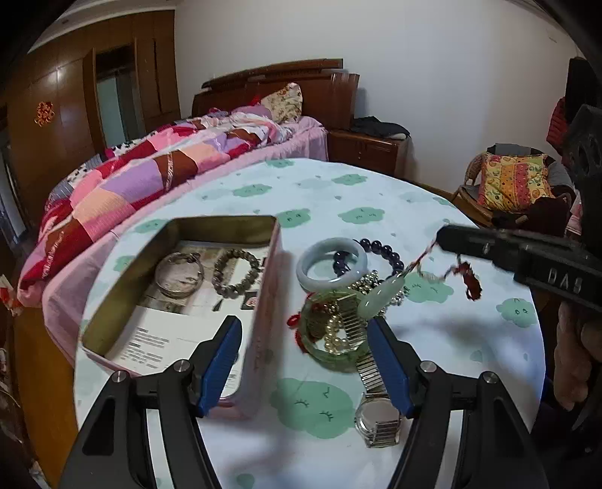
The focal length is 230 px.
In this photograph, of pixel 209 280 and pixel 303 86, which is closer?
pixel 209 280

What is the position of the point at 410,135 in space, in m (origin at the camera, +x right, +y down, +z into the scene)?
(0.842, -0.977, 1.499)

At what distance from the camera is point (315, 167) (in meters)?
0.465

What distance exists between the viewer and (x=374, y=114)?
1549 millimetres

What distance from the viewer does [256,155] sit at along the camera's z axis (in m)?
1.119

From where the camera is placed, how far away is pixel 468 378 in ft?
0.209

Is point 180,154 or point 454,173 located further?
point 454,173

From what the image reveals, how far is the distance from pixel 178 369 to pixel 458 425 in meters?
0.179

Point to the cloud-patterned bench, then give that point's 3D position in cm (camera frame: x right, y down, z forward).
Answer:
(432, 331), at (11.7, 6.6, 18.0)

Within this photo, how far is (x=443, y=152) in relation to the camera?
143.1 cm

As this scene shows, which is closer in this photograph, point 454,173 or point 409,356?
point 409,356

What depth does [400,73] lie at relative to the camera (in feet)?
3.967

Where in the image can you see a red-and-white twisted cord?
(417, 262)

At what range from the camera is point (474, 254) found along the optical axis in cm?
11.5

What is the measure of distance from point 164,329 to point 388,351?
0.640ft

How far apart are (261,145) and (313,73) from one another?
0.932 m

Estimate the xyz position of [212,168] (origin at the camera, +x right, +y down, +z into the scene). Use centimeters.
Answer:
(-42.1, -42.1, 95.9)

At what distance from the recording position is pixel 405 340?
178 mm

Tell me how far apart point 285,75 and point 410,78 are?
104.5 cm
